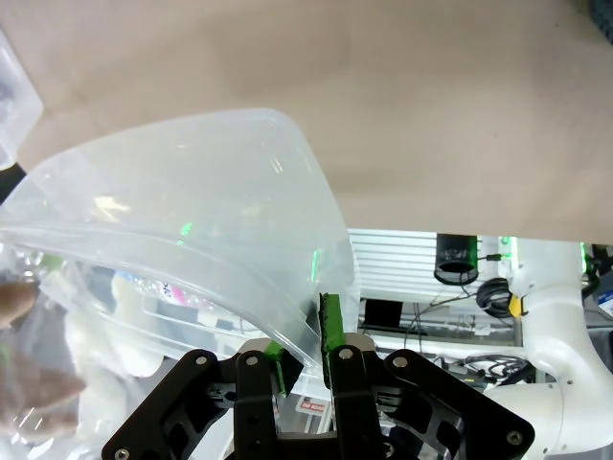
Measured from the camera, the point at x=404, y=160 sits behind the point at x=466, y=95 by 8.1 cm.
A straight line from the point at x=512, y=80 to the point at x=450, y=281 would be 42.5 cm long.
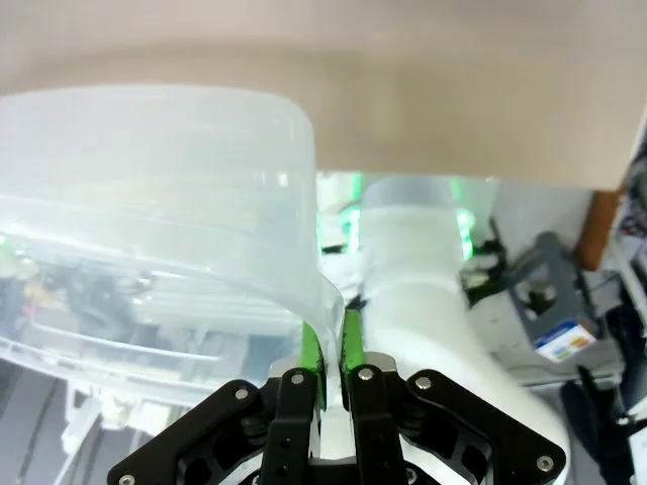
Measured from the camera, the point at x=563, y=238 sits behind the point at x=457, y=81 by 121.9 cm.
A straight line from the point at x=583, y=226 to the point at x=291, y=24 would be 169.9 cm long.
